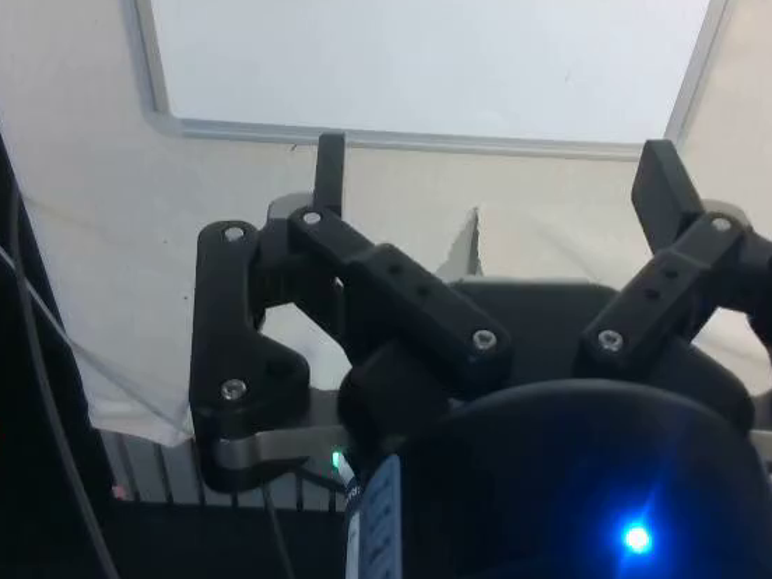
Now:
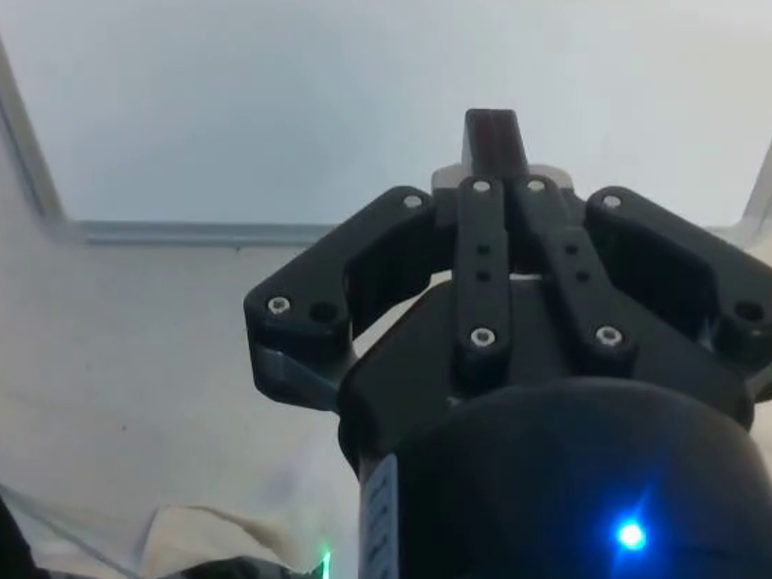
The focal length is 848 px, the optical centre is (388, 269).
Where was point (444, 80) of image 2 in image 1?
[458, 18]
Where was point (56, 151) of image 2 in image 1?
[172, 61]
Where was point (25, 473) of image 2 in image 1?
[99, 336]
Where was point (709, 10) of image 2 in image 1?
out of view
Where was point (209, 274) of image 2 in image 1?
[270, 165]
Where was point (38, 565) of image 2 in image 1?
[93, 425]
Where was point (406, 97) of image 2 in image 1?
[430, 30]
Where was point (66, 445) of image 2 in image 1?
[137, 311]
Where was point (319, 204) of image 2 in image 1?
[360, 111]
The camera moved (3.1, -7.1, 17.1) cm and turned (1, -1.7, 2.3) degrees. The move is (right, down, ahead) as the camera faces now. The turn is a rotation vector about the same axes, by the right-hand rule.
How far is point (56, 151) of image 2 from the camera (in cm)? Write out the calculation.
Same point in image 1: (172, 61)
Lens distortion: small
With the camera's turn undone = (172, 61) rotated by (-1, 1.7, -2.3) degrees = (192, 86)
Shift in x = 192 - 56 = 136 px
Pixels from centre = 192 - 388 = -196 px
Depth = (focal length * move right - pixels from centre * move ahead) / shift = (848 * 3.1 - (-196) * 17.1) / 136 = (2628.8 - (-3351.6)) / 136 = 5980.4 / 136 = 44.0 cm
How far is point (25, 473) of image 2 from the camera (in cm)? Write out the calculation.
Same point in image 1: (99, 336)
Lens distortion: small
With the camera's turn undone = (99, 336) rotated by (-1, 1.7, -2.3) degrees = (130, 361)
Shift in y = 361 - 473 = -112 px
Pixels from centre = 361 - 269 = 92 px
Depth = (focal length * move down - pixels from centre * move ahead) / shift = (848 * (-7.1) - 92 * 17.1) / (-112) = (-6020.8 - 1573.2) / (-112) = -7594 / (-112) = 67.8 cm
